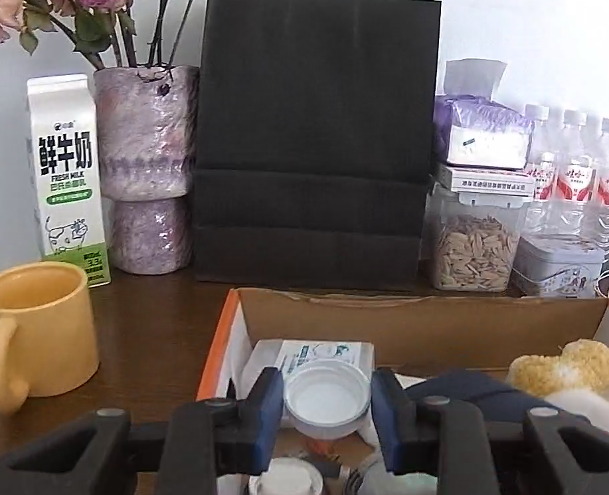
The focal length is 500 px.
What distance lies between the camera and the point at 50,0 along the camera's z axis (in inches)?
18.76

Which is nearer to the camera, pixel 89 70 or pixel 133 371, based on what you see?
pixel 133 371

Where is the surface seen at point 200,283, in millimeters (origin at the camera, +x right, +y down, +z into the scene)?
(-118, 40, 550)

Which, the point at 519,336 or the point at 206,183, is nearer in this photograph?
the point at 519,336

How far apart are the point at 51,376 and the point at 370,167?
14.56 inches

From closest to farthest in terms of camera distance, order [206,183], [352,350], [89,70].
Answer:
[352,350], [206,183], [89,70]

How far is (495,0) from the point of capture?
555mm

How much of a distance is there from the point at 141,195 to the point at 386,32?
313 mm

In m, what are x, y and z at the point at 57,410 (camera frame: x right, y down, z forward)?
(-0.183, 0.118, 0.318)

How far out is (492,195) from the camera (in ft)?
1.65

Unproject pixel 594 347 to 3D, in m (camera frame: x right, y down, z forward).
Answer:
(0.204, 0.070, 0.302)

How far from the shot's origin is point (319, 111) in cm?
50.8

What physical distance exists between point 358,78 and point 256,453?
0.46 metres

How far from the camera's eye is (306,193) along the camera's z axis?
1.746 feet

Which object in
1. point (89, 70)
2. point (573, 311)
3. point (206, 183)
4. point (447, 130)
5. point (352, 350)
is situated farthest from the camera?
point (89, 70)

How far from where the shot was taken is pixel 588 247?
544mm

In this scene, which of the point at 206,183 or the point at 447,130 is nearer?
the point at 447,130

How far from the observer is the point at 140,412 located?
1.082ft

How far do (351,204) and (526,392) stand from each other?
310 millimetres

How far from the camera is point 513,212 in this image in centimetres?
52.9

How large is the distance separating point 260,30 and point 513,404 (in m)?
0.43

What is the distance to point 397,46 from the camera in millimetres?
480

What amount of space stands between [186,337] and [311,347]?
151mm
